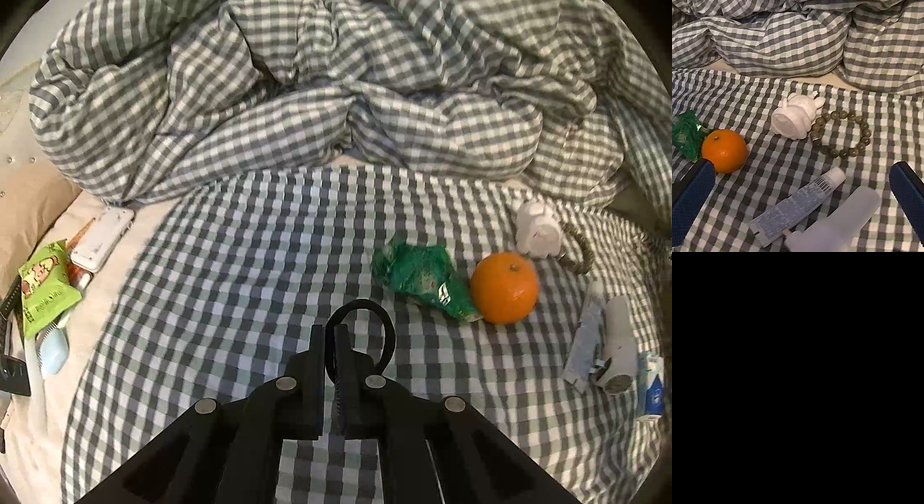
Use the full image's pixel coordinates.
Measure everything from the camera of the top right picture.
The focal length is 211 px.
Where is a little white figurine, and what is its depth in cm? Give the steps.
Position in the image: (795, 118)
Endpoints: (783, 136), (805, 95)
Size in pixels = √((805 − 783)² + (136 − 95)²) = 47 px
Real size ≈ 5.9 cm
Distance = focal length × real size ÷ size in pixels = 211 × 5.9 ÷ 47 = 26.5 cm
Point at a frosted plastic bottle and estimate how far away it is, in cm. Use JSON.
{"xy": [834, 233], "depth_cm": 15.5}
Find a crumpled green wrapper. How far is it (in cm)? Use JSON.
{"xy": [682, 136], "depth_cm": 24.5}
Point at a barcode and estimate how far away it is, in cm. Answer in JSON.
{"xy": [823, 184], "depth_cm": 20.9}
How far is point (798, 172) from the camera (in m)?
0.23
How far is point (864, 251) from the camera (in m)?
0.16
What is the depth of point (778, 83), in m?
0.34
